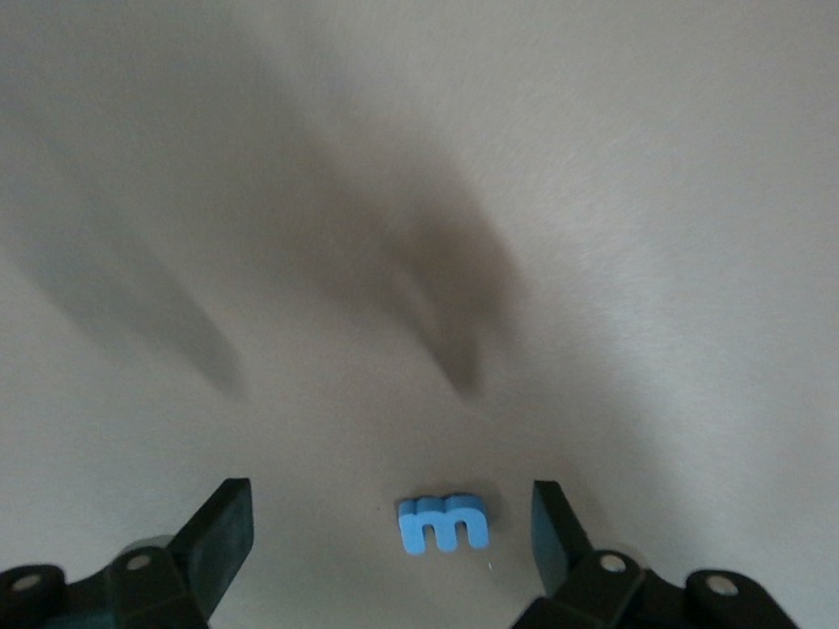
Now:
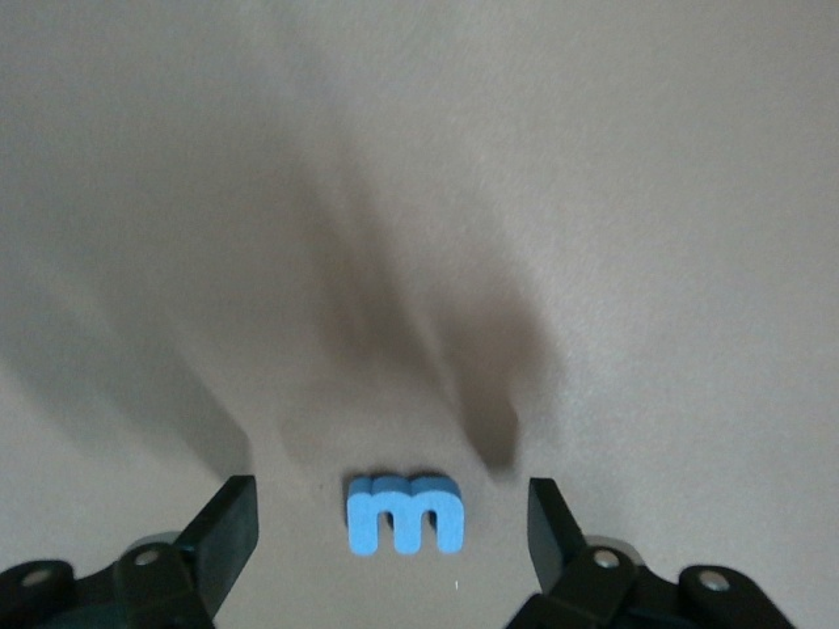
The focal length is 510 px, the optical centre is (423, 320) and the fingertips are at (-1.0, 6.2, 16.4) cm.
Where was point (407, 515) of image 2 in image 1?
[443, 526]
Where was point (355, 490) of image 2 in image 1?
[403, 511]
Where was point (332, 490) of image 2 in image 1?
[387, 511]
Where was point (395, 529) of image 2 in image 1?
[437, 535]
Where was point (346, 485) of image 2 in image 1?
[397, 507]
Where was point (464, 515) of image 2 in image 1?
[487, 521]
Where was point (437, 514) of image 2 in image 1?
[466, 523]
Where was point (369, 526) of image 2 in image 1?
[416, 535]
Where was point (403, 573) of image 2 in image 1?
[448, 562]
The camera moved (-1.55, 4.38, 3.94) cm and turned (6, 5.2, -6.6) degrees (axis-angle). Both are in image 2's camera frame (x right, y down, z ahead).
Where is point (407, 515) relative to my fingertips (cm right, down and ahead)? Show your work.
Same point in image 1: (443, 526)
Lens distortion: small
With the camera's turn undone = (443, 526) rotated by (-6, -5.2, 6.6) degrees = (368, 590)
Shift in y = 590 - 515 = 75 px
Pixels from centre = 590 - 320 = 270 px
Depth = (focal length * move down - pixels from centre * move ahead) / shift = (510 * 4.38 - 270 * 3.94) / 75 = (2233.8 - 1063.8) / 75 = 1170 / 75 = 15.6 cm
Right of the camera = (x - centre x) * depth / focal length = (407 - 423) * 15.6 / 510 = -0.5 cm
Down from the camera = (y - centre y) * depth / focal length = (515 - 320) * 15.6 / 510 = 6.0 cm
From the fingertips = (right, down, depth) - fingertips = (-0.5, 6.0, 15.6) - (-1.0, 6.2, 16.4) = (0.5, -0.2, -0.8) cm
Would the fingertips close on that exact spot? yes
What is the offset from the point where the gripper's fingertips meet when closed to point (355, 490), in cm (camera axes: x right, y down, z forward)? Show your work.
Same point in image 1: (403, 511)
Lens distortion: small
With the camera's turn undone = (403, 511) rotated by (-6, -5.2, 6.6) degrees = (328, 570)
Shift in y = 570 - 490 = 80 px
Pixels from centre = 570 - 320 = 250 px
Depth = (focal length * move down - pixels from centre * move ahead) / shift = (510 * 4.38 - 250 * 3.94) / 80 = (2233.8 - 985) / 80 = 1248.8 / 80 = 15.6 cm
Right of the camera = (x - centre x) * depth / focal length = (355 - 423) * 15.6 / 510 = -2.1 cm
Down from the camera = (y - centre y) * depth / focal length = (490 - 320) * 15.6 / 510 = 5.2 cm
From the fingertips = (right, down, depth) - fingertips = (-2.1, 5.2, 15.6) - (-1.0, 6.2, 16.4) = (-1.1, -1.0, -0.8) cm
Would the fingertips close on that exact spot? maybe
